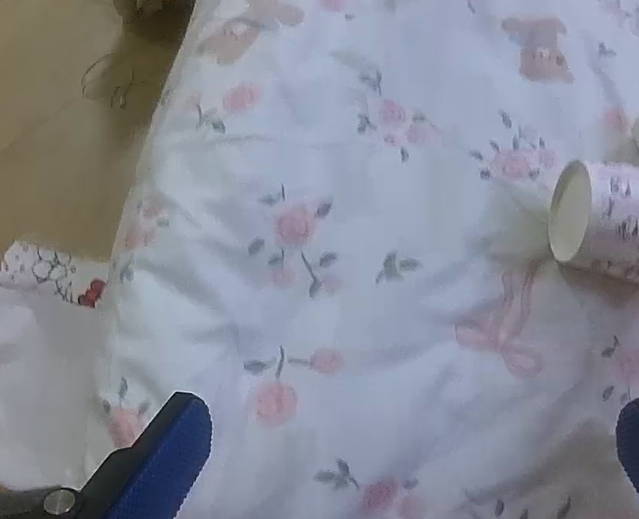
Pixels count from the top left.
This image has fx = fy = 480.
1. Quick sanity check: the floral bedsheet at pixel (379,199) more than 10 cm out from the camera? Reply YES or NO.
YES
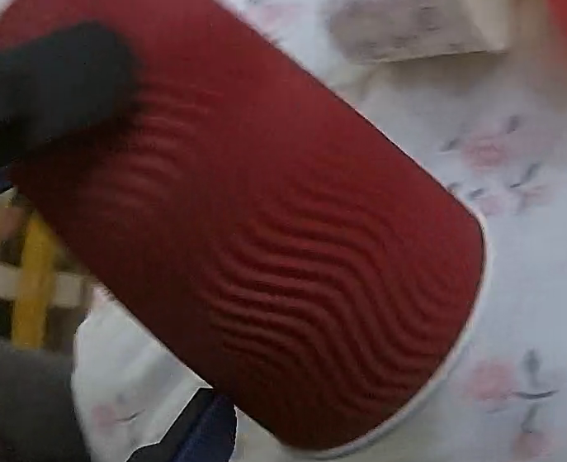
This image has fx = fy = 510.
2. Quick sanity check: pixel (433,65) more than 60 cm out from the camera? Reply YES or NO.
NO
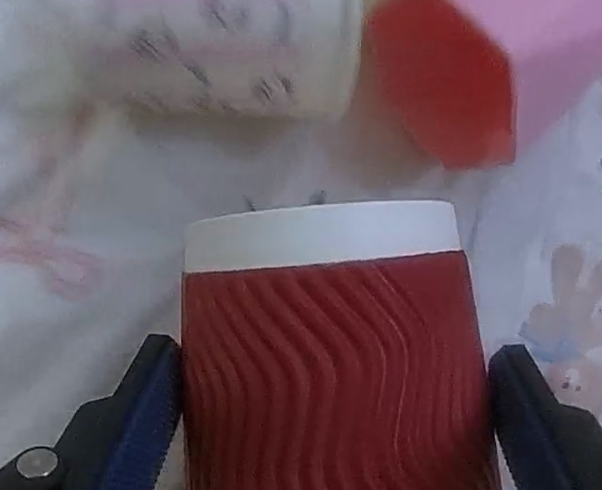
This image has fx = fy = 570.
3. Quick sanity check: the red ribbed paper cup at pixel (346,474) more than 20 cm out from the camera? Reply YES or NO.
NO
